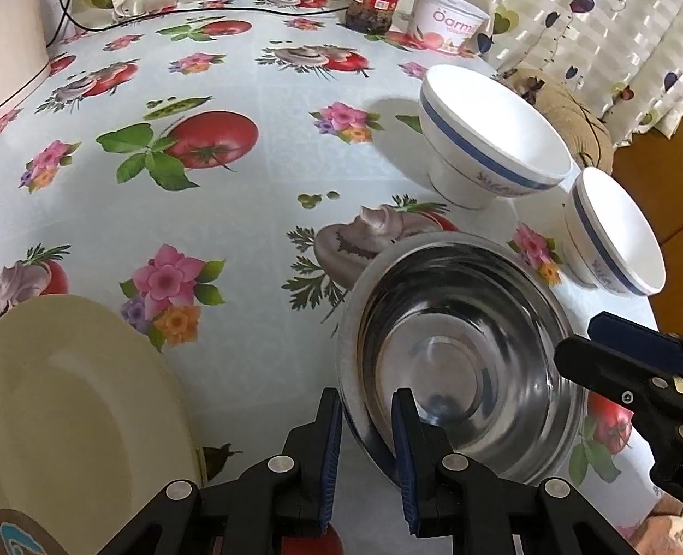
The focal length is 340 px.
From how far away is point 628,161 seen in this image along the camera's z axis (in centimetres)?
66.6

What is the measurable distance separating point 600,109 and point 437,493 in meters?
1.011

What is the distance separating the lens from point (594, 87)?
0.592 m

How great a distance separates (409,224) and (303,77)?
185mm

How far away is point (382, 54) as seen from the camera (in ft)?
1.108

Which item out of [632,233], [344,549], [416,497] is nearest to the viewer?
[416,497]

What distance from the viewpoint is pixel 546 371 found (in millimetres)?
145

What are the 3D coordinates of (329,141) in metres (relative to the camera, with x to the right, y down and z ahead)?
(-0.010, -0.099, 0.230)

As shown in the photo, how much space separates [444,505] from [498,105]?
255 millimetres

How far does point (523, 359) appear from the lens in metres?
0.154

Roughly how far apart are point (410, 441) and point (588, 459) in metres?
0.174

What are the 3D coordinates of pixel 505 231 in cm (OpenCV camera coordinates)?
(12.0, -3.7, 22.6)

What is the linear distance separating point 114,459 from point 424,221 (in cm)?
21.2

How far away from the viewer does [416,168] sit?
23.4 centimetres

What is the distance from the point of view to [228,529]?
0.165 ft

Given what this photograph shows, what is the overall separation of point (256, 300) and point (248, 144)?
0.383 ft

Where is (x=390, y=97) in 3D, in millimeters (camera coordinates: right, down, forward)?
(43, -169, 281)

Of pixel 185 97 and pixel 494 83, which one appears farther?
pixel 185 97

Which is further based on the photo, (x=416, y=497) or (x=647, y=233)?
(x=647, y=233)

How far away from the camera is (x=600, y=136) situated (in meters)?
0.514

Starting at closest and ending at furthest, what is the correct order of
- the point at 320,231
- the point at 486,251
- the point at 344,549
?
the point at 344,549, the point at 486,251, the point at 320,231

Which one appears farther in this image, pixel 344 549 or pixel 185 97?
pixel 185 97

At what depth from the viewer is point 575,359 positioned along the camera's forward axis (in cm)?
10.9
